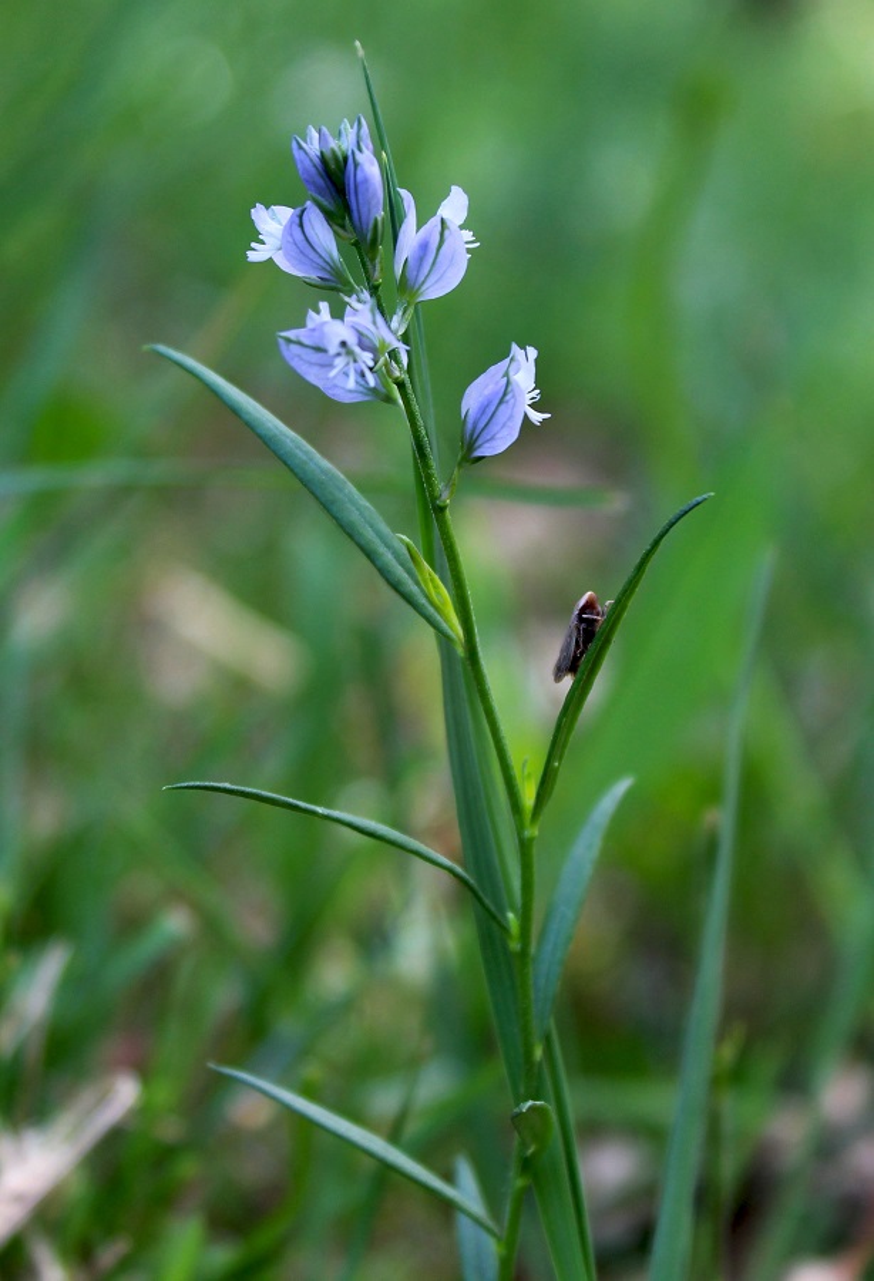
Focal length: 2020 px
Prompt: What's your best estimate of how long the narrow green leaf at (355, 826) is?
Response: approx. 0.020 m

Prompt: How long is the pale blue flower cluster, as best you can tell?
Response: approx. 0.020 m

